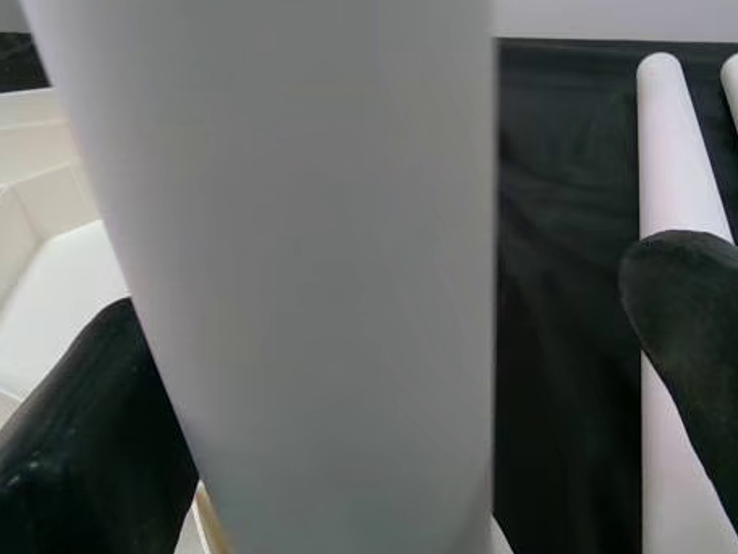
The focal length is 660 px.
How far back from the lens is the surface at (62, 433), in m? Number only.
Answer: 0.063
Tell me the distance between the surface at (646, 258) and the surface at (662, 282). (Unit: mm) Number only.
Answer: 7
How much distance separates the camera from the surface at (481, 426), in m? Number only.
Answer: 0.075
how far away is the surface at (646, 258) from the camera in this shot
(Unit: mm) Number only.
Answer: 97
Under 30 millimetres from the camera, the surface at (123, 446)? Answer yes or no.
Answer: No
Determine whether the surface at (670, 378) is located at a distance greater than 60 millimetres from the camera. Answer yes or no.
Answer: Yes
